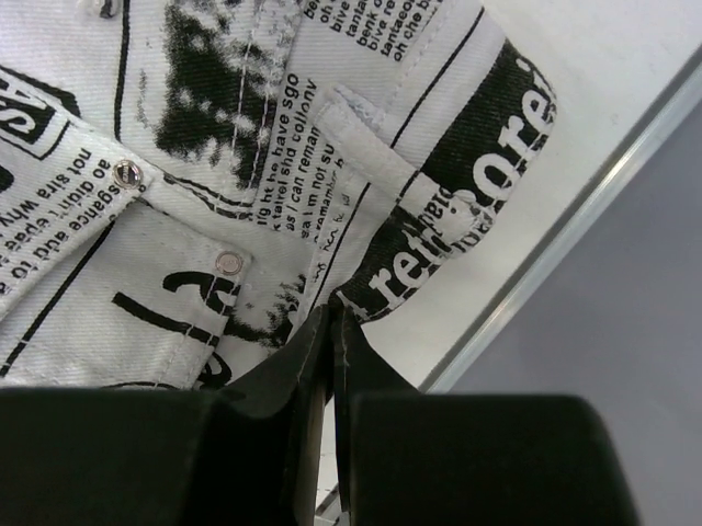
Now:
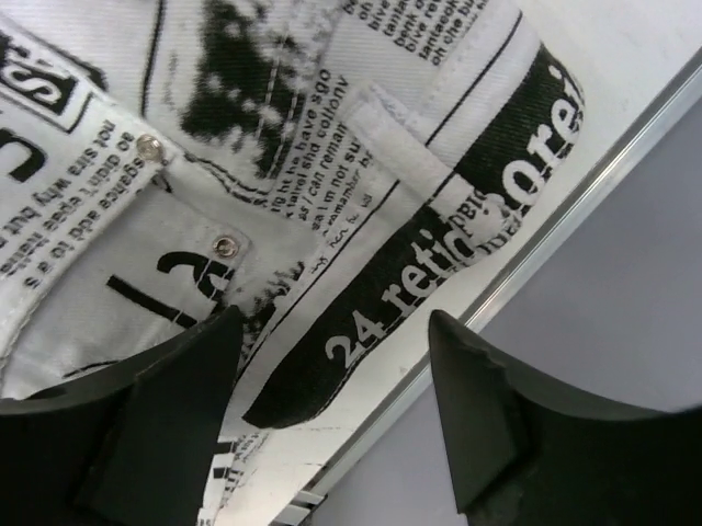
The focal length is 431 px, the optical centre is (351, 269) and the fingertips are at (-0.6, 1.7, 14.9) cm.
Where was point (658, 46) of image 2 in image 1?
[645, 58]
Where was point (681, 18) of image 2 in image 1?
[663, 32]
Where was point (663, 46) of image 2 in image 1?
[649, 59]
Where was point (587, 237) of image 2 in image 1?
[600, 237]
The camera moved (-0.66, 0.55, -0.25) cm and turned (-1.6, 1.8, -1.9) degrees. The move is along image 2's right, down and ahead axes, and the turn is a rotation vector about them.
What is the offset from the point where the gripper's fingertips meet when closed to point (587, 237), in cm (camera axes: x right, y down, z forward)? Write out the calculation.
Match in image 1: (600, 237)
Lens distortion: small
With the camera's turn undone = (600, 237) rotated by (1.6, -1.8, 1.9) degrees = (584, 233)
Disparity in y = 233 − 237 = -4 px, too small to triangulate
Depth by eye ≈ 18.5 cm
Right of the camera = (x − centre x) × depth / focal length = (587 − 351) × 18.5 / 431 = 10.1 cm
Down from the camera = (y − centre y) × depth / focal length = (237 − 269) × 18.5 / 431 = -1.4 cm
Offset = (right, down, depth) − fingertips = (10.1, -1.4, 18.5) − (-0.6, 1.7, 14.9) = (10.7, -3.1, 3.6) cm
Between the fingers? no
